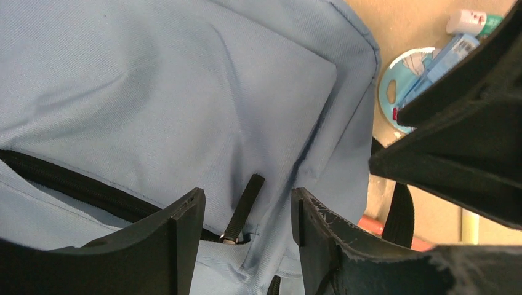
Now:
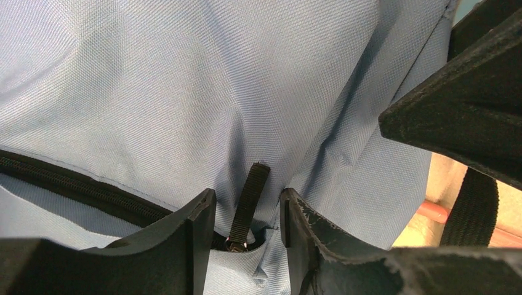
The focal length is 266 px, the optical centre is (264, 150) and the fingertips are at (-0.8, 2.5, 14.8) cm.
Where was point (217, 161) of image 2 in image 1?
[218, 172]
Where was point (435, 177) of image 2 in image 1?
[373, 199]
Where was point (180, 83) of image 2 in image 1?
[197, 111]
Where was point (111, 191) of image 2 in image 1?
[119, 196]
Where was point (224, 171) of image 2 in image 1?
[223, 181]
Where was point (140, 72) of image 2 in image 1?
[165, 100]
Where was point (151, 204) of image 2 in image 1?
[155, 207]
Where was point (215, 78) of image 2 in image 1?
[225, 110]
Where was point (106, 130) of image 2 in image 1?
[124, 143]
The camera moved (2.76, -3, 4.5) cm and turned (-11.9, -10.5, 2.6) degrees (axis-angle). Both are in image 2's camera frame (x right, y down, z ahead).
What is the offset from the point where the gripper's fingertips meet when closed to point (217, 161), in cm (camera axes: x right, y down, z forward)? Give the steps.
Same point in image 1: (218, 172)
Lens distortion: small
Without the rotation = (218, 172) rotated by (11.9, 10.5, -2.6) degrees = (267, 117)
Shift in x = 267 - 217 = 50 px
Pixels from centre = 267 - 264 = 3 px
Depth = (focal length * move right - pixels from centre * move ahead) / shift = (266 * 2.76 - 3 * 4.5) / 50 = (734.16 - 13.5) / 50 = 720.66 / 50 = 14.4 cm
Right of the camera = (x - centre x) * depth / focal length = (217 - 264) * 14.4 / 266 = -2.5 cm
Down from the camera = (y - centre y) * depth / focal length = (161 - 150) * 14.4 / 266 = 0.6 cm
Offset = (right, down, depth) - fingertips = (-2.5, 0.6, 14.4) - (-0.8, 2.5, 14.8) = (-1.7, -1.9, -0.4) cm
Between the fingers? maybe
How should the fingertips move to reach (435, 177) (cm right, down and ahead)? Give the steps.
Same point in image 1: (373, 199)
Lens distortion: small
Without the rotation = (373, 199) rotated by (11.9, 10.5, -2.6) degrees = (434, 139)
Shift in y = 139 - 177 = -38 px
Pixels from centre = 139 - 150 = -11 px
Depth = (focal length * move down - pixels from centre * move ahead) / shift = (266 * (-3) - (-11) * 4.5) / (-38) = (-798 - (-49.5)) / (-38) = -748.5 / (-38) = 19.7 cm
Right of the camera ≈ 12.8 cm
Down from the camera ≈ 2.1 cm
Offset = (right, down, depth) - fingertips = (12.8, 2.1, 19.7) - (-0.8, 2.5, 14.8) = (13.6, -0.4, 4.9) cm
Between the fingers? no
